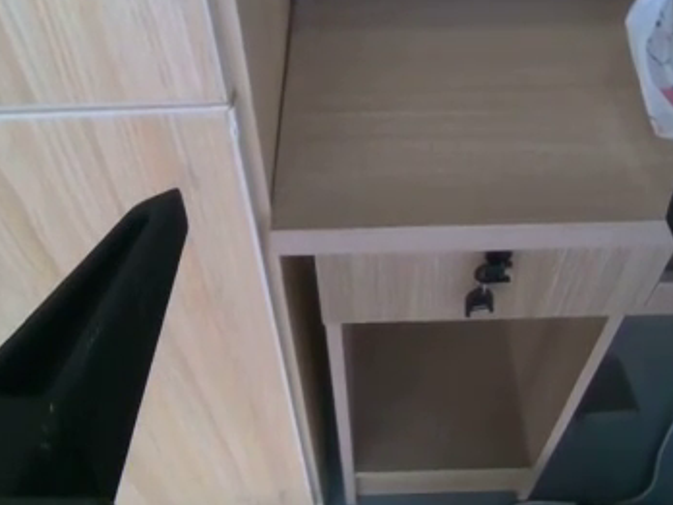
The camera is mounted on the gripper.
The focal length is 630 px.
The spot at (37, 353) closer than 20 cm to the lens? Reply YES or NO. YES
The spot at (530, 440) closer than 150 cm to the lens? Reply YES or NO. YES
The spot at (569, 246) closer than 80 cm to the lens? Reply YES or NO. YES
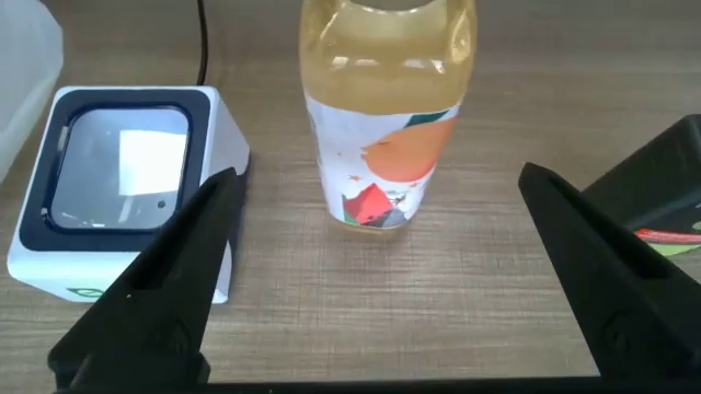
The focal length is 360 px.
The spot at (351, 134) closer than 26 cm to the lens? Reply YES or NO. YES
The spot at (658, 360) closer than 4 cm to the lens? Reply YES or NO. NO
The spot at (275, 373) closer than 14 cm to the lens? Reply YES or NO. NO
